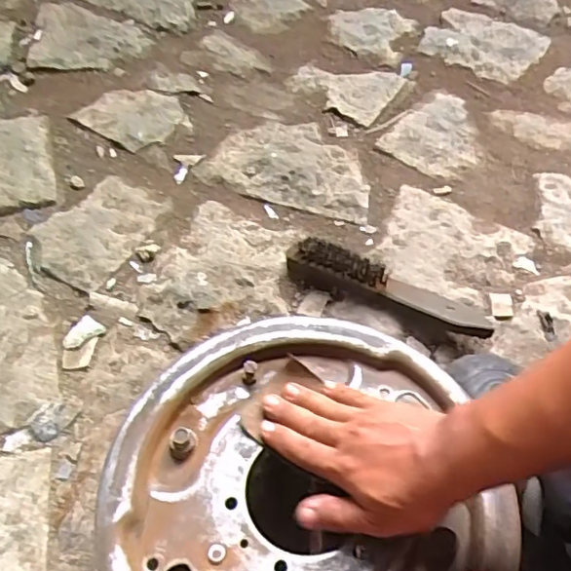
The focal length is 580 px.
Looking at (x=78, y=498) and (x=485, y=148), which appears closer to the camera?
(x=78, y=498)

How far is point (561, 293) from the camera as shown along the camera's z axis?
2.159ft

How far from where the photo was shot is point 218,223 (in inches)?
27.77

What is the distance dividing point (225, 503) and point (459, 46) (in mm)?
787

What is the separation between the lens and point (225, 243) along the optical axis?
27.11 inches

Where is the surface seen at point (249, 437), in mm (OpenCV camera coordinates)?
(-28, 119, 458)

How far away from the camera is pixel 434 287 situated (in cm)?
65.1

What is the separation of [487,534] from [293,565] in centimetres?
13.8

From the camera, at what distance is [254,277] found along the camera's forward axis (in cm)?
65.6

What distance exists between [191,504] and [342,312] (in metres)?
0.28

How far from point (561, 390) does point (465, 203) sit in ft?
1.54

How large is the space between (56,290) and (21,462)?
0.20 meters

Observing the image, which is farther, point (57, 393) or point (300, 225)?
point (300, 225)

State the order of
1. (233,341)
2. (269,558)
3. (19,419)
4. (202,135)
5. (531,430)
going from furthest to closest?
(202,135) → (19,419) → (233,341) → (269,558) → (531,430)

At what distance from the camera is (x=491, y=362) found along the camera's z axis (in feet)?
1.79

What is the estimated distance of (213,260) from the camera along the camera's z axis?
665 millimetres

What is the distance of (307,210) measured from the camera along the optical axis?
0.72 m

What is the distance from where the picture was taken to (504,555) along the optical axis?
0.40m

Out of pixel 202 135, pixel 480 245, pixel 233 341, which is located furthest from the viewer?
pixel 202 135

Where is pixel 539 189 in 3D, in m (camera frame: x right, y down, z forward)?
(0.329, -0.124, 0.754)

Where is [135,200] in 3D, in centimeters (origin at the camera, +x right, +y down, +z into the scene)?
(-18.3, -10.5, 71.5)

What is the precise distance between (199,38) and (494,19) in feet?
1.56

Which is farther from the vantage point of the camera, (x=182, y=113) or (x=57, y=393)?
(x=182, y=113)
